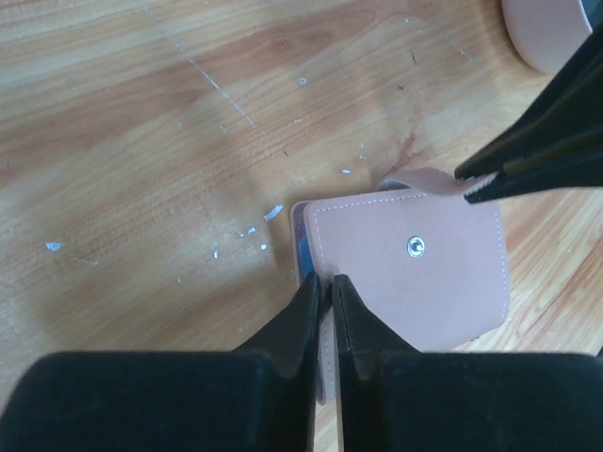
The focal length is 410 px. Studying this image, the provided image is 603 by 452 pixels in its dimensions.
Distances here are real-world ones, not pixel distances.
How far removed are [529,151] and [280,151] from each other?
8.7 cm

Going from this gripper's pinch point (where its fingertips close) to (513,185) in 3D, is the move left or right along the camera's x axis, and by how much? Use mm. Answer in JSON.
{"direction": "right", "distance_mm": 58}

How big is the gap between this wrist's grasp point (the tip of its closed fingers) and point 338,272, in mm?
5

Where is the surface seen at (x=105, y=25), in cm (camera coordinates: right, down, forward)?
(-6.0, -6.1, 12.9)

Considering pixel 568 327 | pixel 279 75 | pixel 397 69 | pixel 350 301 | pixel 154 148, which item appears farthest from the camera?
pixel 568 327

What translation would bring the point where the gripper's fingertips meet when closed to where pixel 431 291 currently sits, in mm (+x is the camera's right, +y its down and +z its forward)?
(45, 8, 21)

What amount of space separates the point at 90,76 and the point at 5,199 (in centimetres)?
4.3

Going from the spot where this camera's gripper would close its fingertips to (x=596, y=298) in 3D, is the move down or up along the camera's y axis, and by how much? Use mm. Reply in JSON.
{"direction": "down", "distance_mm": 33}

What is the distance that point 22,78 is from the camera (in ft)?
0.391

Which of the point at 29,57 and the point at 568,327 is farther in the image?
the point at 568,327

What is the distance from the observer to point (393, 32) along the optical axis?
0.185 meters

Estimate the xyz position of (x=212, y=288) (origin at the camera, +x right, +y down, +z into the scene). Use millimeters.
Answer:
(-31, 22, 144)

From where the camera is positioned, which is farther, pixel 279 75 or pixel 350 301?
pixel 279 75

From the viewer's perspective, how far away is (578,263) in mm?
263

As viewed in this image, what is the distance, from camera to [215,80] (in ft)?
0.478

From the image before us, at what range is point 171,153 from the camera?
13.8cm

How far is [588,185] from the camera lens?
10.6 cm

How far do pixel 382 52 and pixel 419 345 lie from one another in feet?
0.429

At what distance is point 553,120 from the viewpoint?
106 millimetres

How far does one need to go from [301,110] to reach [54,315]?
10.8 centimetres

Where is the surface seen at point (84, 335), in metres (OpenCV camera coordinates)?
(-0.064, 0.033, 0.125)

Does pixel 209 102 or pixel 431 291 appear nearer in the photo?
pixel 209 102

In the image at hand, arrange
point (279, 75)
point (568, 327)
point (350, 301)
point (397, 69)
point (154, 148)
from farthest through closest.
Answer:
point (568, 327) > point (397, 69) > point (279, 75) > point (154, 148) > point (350, 301)

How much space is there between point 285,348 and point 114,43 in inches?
4.31

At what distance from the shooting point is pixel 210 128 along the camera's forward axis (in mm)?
144

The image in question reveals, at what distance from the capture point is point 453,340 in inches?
6.90

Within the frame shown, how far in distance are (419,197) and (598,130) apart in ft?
0.249
